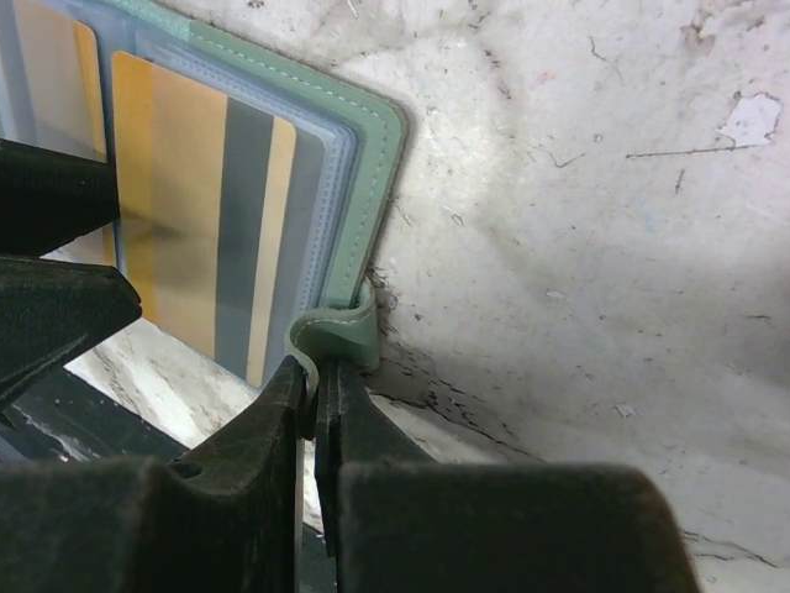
Q1. Fingertip proximity: the tan credit card at 206,148 or the green strap?
A1. the green strap

